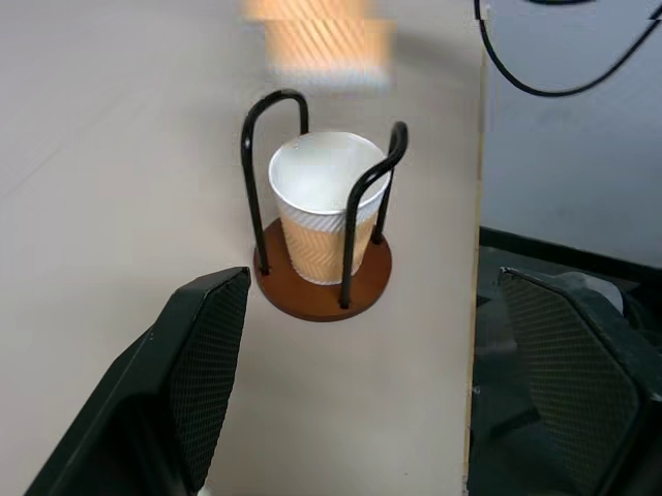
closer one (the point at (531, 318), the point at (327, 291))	The point at (531, 318).
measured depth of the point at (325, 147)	25.8 cm.
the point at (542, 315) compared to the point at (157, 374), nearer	The point at (157, 374).
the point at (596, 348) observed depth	6.7 cm.
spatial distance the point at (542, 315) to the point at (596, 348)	1.7 cm.
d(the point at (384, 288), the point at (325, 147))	11.0 cm.
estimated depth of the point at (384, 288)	29.7 cm.
